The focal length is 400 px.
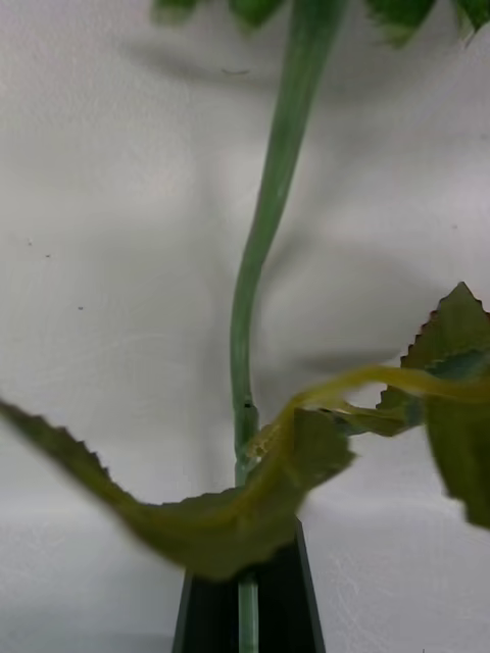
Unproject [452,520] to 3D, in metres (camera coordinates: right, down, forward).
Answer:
(0.058, 0.052, 0.108)

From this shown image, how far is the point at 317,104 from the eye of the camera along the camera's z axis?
0.078 metres

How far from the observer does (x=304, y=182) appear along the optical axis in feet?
0.270

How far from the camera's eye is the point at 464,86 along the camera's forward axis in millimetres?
77

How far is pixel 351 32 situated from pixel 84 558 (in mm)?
142

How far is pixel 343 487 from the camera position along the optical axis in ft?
0.343

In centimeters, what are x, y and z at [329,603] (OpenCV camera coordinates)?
(2.6, 8.1, 11.7)

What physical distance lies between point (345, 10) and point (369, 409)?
0.084 m

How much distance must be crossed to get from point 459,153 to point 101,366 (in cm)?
9.0

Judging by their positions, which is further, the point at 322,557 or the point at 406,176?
the point at 322,557

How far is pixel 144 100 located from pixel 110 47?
0.011 meters

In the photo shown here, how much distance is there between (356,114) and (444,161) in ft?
0.067

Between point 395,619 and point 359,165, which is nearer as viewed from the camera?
point 359,165

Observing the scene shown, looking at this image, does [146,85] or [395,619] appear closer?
[146,85]

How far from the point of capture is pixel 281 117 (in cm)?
7.9

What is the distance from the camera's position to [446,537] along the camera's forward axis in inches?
4.31

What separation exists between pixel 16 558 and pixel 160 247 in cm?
9.7

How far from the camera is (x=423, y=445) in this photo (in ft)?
0.331

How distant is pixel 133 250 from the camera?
8.6cm

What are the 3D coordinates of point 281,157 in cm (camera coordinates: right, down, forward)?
(0.8, -3.4, 8.1)

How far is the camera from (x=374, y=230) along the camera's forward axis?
8.5 cm
